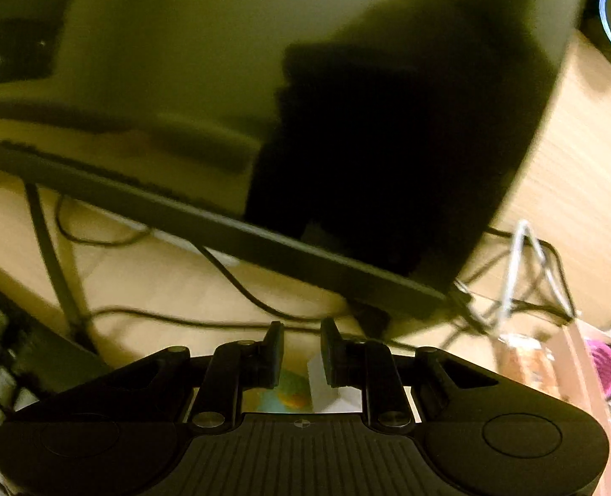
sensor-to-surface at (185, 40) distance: 8 centimetres
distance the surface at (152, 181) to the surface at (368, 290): 9 centimetres
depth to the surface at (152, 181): 11 centimetres
